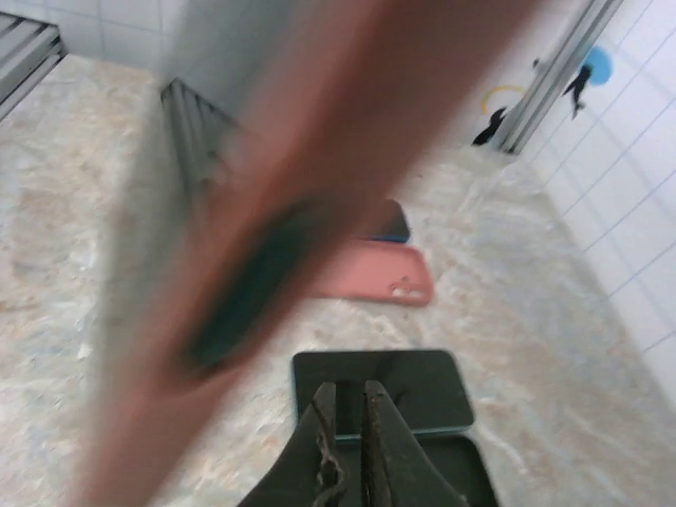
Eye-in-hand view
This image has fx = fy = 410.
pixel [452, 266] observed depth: 0.463 m
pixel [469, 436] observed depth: 0.330 m
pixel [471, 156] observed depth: 0.651 m
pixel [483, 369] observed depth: 0.380 m
